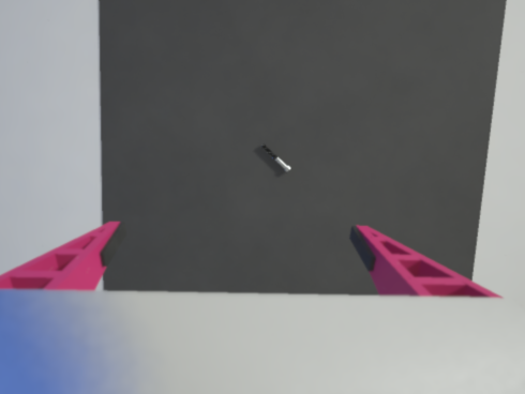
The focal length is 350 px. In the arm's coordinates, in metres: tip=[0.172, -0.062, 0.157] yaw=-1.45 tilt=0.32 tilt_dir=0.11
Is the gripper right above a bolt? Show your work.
Bolt: at (276, 158)
Where the gripper would land: (237, 200)
Offset right in the picture ≈ 0.032 m
Offset up in the picture ≈ 0.035 m
Picture right, in the arm's axes = (cos(yaw), sin(yaw)) = (cos(-1.45), sin(-1.45)) = (0.121, -0.993)
Picture up, in the arm's axes = (-sin(yaw), cos(yaw)) = (0.993, 0.121)
Move = offset right · picture right + offset up · picture up = 0.032 · (0.121, -0.993) + 0.035 · (0.993, 0.121) = (0.039, -0.028) m
Goal = tip + move = (0.172, -0.062) + (0.039, -0.028) = (0.211, -0.090) m
Length of the move = √(0.039² + (-0.028)²) = 0.048 m
Lined up (within 0.02 m)? 0.048 ≥ 0.02, so no
